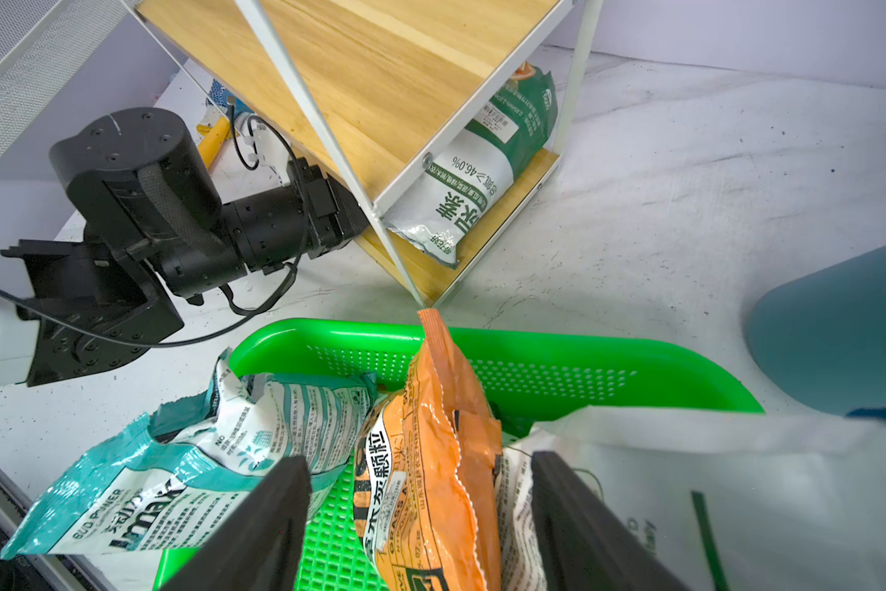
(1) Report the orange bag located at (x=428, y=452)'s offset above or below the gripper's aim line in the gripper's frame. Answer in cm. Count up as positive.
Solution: -6.6
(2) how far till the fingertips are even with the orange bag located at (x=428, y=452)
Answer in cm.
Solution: 5.7
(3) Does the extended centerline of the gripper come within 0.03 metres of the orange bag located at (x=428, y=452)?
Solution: no
